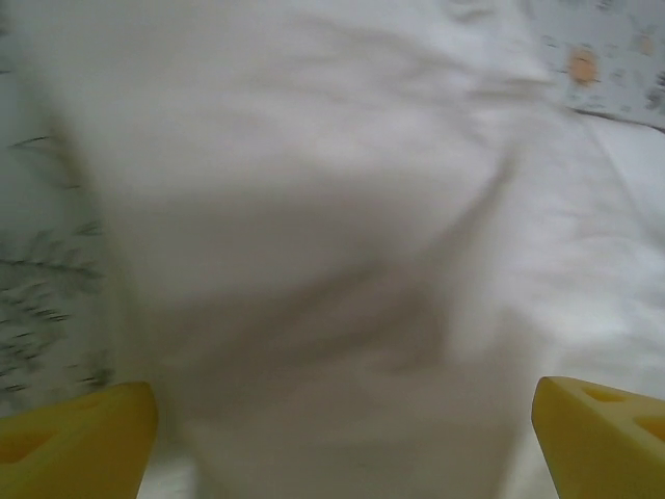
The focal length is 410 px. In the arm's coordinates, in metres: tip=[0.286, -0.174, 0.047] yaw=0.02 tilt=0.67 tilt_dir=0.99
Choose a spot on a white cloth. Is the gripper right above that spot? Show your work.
White cloth: at (372, 238)
Going straight down, the gripper lands at: (314, 380)
Offset right in the picture ≈ 0.022 m
Offset up in the picture ≈ 0.041 m
Picture right, in the arm's axes = (cos(yaw), sin(yaw)) = (cos(0.02), sin(0.02)) = (1.000, 0.020)
Picture up, in the arm's axes = (-sin(yaw), cos(yaw)) = (-0.020, 1.000)
Move = offset right × picture right + offset up × picture up = 0.022 × (1.000, 0.020) + 0.041 × (-0.020, 1.000) = (0.021, 0.041) m
Target = tip + move = (0.286, -0.174) + (0.021, 0.041) = (0.307, -0.133) m
Distance to move = √(0.021² + 0.041²) = 0.046 m
Lined up (within 0.02 m)? 0.046 ≥ 0.02, so no
